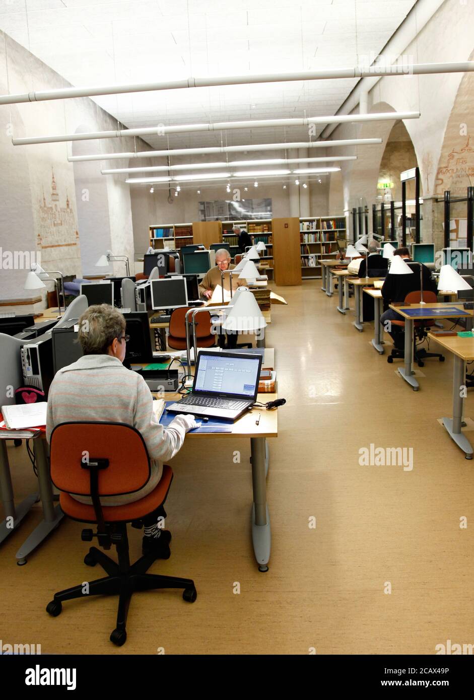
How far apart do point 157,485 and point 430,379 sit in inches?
169

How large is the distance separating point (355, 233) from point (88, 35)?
904 centimetres

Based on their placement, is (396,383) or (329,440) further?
(396,383)

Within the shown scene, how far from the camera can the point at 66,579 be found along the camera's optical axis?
291 cm

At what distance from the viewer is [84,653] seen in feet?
7.80

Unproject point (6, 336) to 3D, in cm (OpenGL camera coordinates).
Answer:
(-135, 8, -330)

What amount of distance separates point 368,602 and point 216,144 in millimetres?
17631

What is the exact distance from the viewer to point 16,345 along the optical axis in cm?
345

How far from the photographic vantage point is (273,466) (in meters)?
4.15

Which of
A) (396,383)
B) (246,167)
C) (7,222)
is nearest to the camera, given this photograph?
(396,383)

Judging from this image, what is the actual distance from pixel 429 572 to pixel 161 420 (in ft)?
5.11

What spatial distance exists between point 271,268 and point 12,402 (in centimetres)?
1386

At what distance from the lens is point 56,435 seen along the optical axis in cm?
229

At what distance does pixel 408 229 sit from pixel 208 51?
5225mm

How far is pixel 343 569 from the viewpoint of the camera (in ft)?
9.41

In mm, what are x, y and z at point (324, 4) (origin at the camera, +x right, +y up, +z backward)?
(1276, 5026, -8203)

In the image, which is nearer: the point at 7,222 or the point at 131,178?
the point at 7,222

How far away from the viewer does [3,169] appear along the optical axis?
340 inches

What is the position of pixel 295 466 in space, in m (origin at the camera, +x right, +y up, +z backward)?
(0.43, -0.85, -4.11)

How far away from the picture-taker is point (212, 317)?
19.4ft

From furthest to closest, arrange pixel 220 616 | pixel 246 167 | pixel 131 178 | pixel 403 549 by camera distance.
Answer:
pixel 246 167 → pixel 131 178 → pixel 403 549 → pixel 220 616

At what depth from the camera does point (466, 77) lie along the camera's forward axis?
7.64 m

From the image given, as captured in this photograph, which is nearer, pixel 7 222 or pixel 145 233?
pixel 7 222
